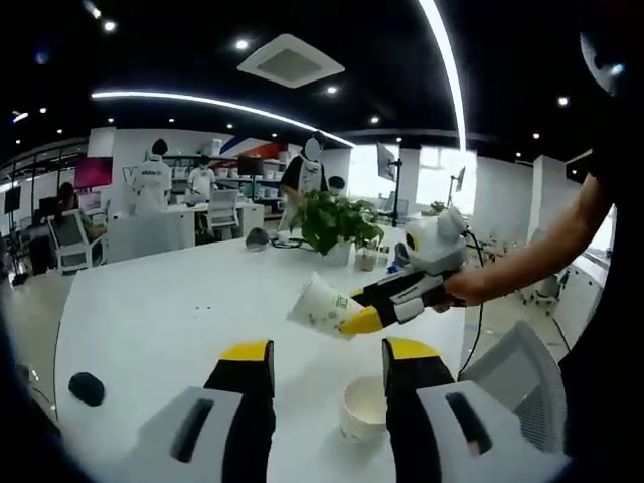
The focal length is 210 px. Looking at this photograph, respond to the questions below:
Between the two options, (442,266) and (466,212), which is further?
(466,212)

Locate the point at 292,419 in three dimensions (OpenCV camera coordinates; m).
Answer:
(-0.052, 0.271, 0.237)

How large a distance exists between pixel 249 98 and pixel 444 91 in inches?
146.02

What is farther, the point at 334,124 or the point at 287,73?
the point at 334,124

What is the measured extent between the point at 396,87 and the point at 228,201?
340.7 centimetres

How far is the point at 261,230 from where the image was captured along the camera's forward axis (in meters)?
1.078

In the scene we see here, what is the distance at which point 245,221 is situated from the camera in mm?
3101

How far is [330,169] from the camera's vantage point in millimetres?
6769

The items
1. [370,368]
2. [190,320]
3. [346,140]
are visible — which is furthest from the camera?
[346,140]

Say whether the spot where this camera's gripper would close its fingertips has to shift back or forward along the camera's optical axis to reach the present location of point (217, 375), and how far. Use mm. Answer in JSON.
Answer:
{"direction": "back", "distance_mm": 58}

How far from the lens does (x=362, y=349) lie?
41.5 centimetres

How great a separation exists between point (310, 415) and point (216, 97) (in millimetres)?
4643

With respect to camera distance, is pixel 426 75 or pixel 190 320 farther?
pixel 426 75

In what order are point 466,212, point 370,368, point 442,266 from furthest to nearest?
point 466,212
point 370,368
point 442,266

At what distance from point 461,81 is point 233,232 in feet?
14.370

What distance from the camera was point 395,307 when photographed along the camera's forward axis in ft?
0.729

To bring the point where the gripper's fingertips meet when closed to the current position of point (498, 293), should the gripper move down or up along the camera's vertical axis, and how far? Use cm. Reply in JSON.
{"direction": "down", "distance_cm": 2.3}

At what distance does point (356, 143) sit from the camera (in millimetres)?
6143

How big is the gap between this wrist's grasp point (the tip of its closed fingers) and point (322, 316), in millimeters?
118

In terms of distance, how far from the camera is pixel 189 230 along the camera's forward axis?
2405 millimetres

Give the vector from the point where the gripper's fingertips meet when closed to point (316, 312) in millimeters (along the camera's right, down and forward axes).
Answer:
(-9, 32, 110)

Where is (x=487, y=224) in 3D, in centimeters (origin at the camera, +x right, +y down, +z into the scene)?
(402.0, -39.7, 420.6)

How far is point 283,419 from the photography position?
23.5 centimetres

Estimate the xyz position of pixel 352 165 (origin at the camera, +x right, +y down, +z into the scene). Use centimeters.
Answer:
(80.7, -233.4, 629.8)

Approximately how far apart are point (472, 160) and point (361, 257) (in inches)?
216.37

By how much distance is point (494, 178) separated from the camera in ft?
13.207

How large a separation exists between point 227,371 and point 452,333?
1.859ft
